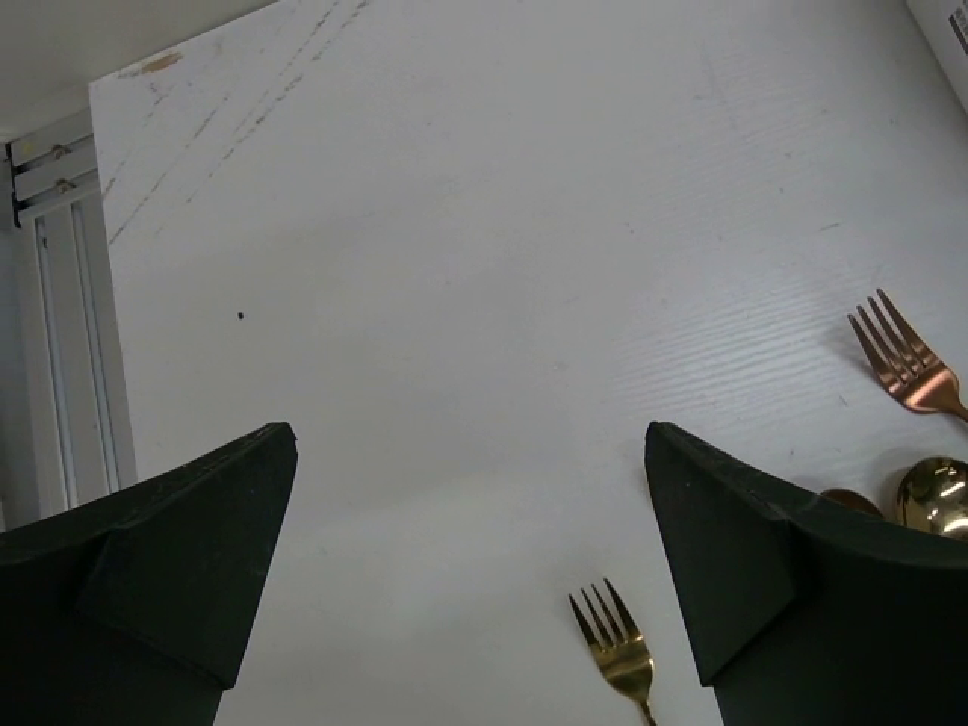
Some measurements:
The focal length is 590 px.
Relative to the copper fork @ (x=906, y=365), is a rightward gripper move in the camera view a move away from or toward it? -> Toward
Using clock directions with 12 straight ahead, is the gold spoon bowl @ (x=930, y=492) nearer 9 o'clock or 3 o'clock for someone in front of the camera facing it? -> 9 o'clock
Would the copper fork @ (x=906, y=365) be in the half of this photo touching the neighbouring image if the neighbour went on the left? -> No
